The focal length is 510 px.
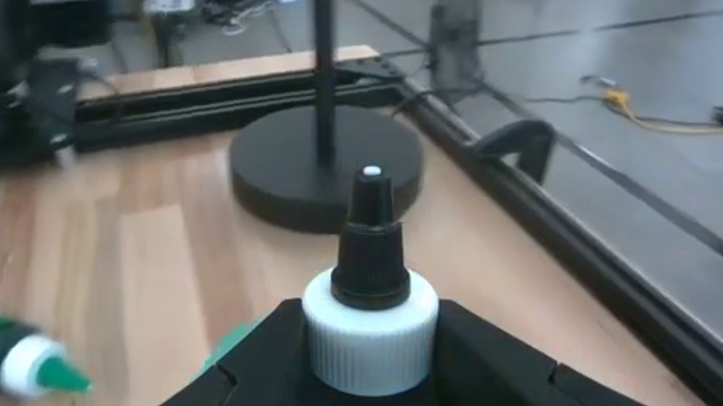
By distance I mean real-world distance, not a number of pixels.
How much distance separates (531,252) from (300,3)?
3.933 m

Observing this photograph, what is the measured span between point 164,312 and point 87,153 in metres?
0.219

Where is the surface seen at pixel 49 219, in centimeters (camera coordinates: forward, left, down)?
(35.5, 22.8, 1.2)

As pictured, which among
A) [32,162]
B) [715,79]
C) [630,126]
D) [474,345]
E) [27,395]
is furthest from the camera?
[715,79]

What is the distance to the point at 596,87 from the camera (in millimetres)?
2790

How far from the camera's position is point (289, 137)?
412 millimetres

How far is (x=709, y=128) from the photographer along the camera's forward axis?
2.446m

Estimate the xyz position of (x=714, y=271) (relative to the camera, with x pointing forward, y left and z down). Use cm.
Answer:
(168.0, -110.4, 21.8)

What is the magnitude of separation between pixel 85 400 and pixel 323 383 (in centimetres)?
20.5

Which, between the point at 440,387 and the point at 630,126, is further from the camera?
the point at 630,126

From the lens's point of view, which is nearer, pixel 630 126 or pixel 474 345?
pixel 474 345

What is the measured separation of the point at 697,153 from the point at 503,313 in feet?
7.813

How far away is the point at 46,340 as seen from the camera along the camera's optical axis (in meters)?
0.236

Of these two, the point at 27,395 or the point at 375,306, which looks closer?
the point at 375,306

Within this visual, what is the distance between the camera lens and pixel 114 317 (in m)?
0.285

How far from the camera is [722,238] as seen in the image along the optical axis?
5.918ft

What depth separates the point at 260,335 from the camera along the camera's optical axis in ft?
0.273

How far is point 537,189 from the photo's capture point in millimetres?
386

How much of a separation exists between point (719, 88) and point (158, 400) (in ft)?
10.628

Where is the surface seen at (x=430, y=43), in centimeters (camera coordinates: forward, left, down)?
(228.0, -29.3, -68.7)

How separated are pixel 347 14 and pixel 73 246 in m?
3.652

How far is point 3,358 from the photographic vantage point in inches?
8.87

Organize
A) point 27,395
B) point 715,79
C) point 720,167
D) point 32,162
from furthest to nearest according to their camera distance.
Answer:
1. point 715,79
2. point 720,167
3. point 32,162
4. point 27,395
